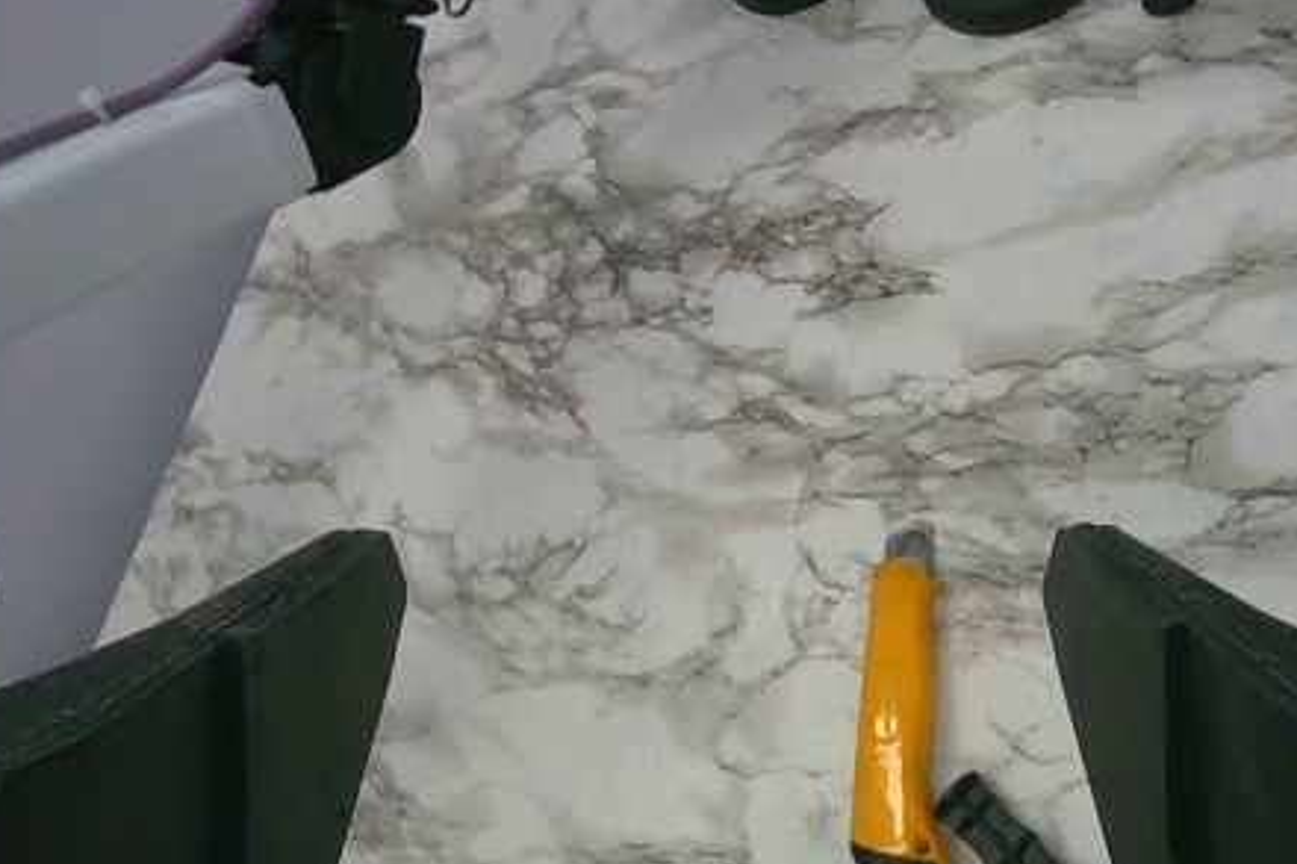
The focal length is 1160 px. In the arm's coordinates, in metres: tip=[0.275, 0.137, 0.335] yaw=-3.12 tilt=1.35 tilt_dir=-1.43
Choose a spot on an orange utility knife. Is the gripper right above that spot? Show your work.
Orange utility knife: pixel (900, 850)
Going straight down, the gripper lands at: (1218, 799)
Error right in the picture: about -0.111 m
Error up in the picture: about -0.012 m
Picture right, in the arm's axes = (cos(yaw), sin(yaw)) = (cos(-3.12), sin(-3.12)) = (-1.000, -0.022)
Picture up, in the arm's axes = (-sin(yaw), cos(yaw)) = (0.022, -1.000)
Move = error right * picture right + error up * picture up = -0.111 * (-1.000, -0.022) + (-0.012) * (0.022, -1.000) = (0.111, 0.014) m
New position = tip + move = (0.275, 0.137) + (0.111, 0.014) = (0.386, 0.151) m
Distance to move = sqrt(0.111^2 + 0.014^2) = 0.112 m
Lined up (within 0.02 m)? 0.112 >= 0.02, so no
